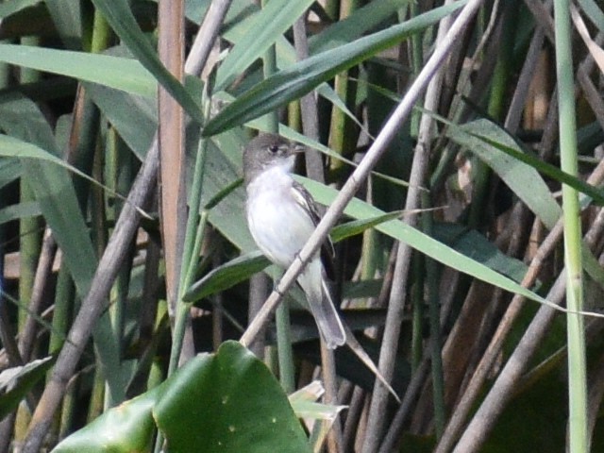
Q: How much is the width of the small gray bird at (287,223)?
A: About 4.5 centimeters.
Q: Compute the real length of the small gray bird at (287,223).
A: About 14.7 centimeters.
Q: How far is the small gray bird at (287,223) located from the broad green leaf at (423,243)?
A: About 29.6 centimeters.
